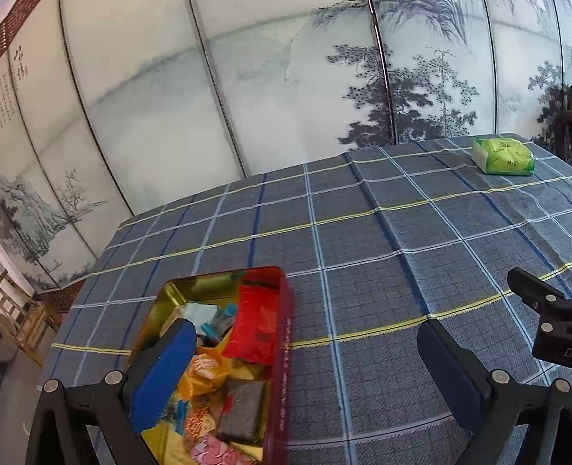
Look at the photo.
From the look of it, the toffee tin at x=281, y=364 is 8.4 in from the camera.
In camera coordinates, point x=291, y=438 has a depth of 7.1 in.
Looking at point x=164, y=440 and point x=236, y=75, what sits nearer the lens is point x=164, y=440.
Checking point x=194, y=261 against point x=190, y=209, the one with less depth is point x=194, y=261.
